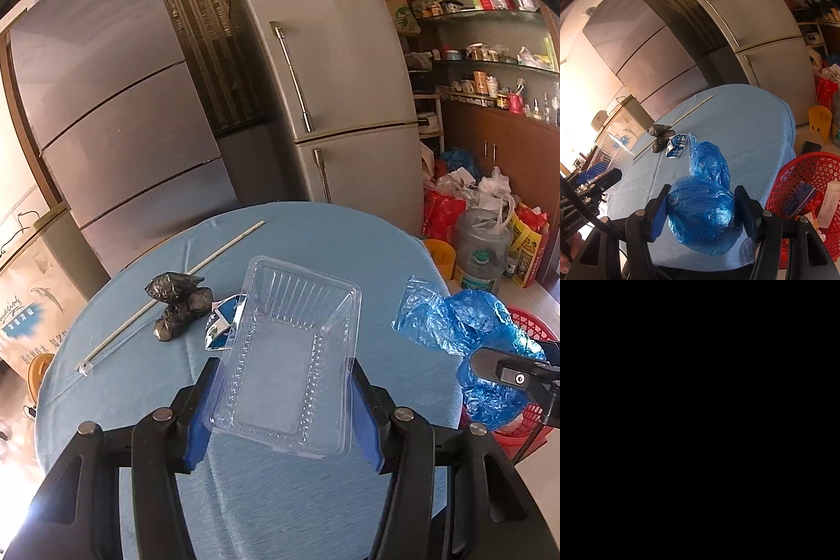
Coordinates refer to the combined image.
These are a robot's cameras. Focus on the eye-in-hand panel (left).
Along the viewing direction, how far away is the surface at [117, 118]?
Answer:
56.3 centimetres
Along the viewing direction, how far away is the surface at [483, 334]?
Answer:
13.7 centimetres
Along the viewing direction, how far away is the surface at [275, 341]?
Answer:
14.4 centimetres
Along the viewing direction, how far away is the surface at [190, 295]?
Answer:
41.1 centimetres
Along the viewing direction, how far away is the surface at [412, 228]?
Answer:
105.6 centimetres
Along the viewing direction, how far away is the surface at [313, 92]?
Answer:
66.8 centimetres
